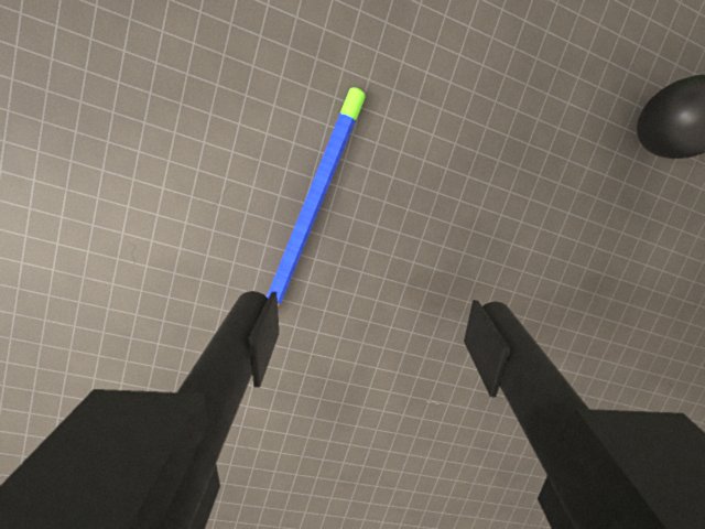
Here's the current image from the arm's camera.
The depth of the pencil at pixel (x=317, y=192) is 6.9 in.
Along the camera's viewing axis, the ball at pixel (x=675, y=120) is 6.8 in out.
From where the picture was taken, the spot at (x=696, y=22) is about 7.7 in away.
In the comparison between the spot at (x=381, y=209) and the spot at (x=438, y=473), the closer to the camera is the spot at (x=381, y=209).
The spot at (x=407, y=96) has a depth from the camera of 7.1 in.
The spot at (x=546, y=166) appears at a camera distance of 7.9 in.
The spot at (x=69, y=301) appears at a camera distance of 7.0 in.
